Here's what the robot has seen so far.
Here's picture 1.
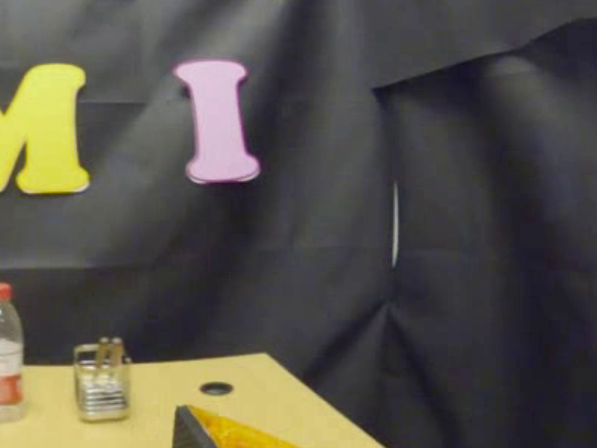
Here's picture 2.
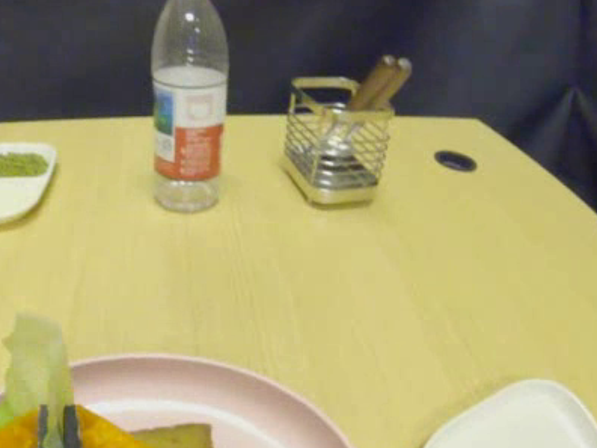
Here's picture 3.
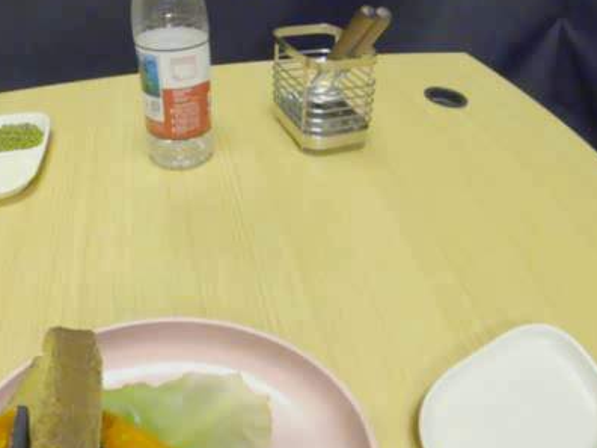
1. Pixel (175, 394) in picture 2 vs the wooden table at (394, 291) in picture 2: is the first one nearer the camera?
yes
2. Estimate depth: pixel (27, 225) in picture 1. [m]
Somewhere near 0.890 m.
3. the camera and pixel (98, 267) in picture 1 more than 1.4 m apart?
no
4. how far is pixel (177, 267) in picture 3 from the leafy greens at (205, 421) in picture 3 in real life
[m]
They're about 0.150 m apart.
